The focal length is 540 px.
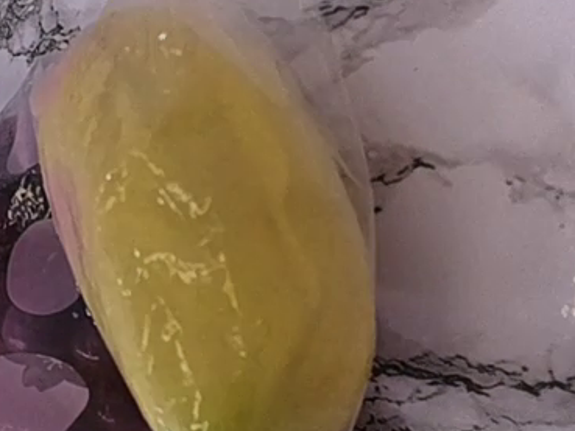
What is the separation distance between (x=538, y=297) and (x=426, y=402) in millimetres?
38

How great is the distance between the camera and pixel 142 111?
0.082m

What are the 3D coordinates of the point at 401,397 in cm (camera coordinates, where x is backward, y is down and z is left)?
(-12.6, 4.5, -2.9)

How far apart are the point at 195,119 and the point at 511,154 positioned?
68 mm

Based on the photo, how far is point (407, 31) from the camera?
0.121 meters

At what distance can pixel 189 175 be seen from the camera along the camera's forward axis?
78 millimetres

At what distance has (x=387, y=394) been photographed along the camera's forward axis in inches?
5.05

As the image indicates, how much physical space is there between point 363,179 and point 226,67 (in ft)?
0.180

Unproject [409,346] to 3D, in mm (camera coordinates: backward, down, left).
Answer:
(-125, 31, -29)

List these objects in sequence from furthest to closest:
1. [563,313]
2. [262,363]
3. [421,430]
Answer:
1. [421,430]
2. [563,313]
3. [262,363]

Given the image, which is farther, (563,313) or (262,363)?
(563,313)

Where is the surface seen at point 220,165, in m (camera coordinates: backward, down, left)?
(-0.078, -0.007, 0.010)

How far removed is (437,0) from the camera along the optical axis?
4.55 inches

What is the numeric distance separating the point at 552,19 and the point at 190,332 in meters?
0.094

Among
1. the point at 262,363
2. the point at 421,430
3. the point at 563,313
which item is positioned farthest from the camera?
the point at 421,430

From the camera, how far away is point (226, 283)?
0.245ft

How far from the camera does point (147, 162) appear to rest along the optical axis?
7.9 cm

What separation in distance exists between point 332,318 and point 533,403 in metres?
0.061

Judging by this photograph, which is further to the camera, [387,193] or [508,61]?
[387,193]

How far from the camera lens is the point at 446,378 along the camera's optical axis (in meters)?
0.118

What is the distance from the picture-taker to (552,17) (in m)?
0.100

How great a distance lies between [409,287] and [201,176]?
6.6 cm

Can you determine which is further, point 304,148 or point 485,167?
point 485,167
